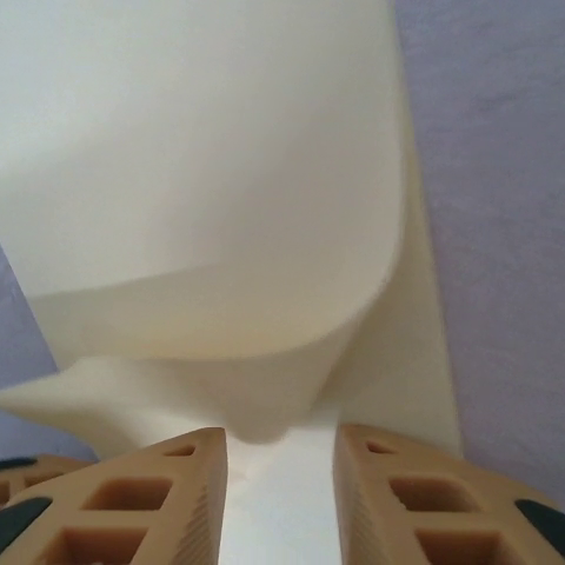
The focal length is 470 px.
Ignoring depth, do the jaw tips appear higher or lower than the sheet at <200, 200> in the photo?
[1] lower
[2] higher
[1] lower

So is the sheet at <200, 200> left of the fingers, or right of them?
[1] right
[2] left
[2] left

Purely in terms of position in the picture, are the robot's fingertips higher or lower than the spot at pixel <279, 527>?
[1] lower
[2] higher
[2] higher

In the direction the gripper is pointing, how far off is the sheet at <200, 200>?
0.6 inches

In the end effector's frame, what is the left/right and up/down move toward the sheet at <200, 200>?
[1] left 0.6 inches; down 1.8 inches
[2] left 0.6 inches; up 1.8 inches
[2] left 0.6 inches; up 1.8 inches

